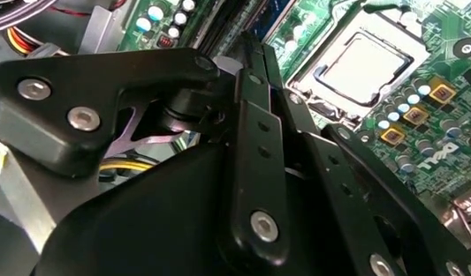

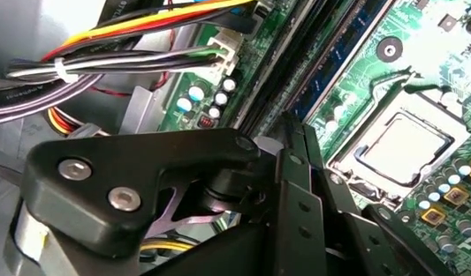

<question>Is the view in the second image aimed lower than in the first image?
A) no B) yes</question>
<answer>A</answer>
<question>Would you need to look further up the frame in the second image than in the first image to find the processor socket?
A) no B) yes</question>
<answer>A</answer>
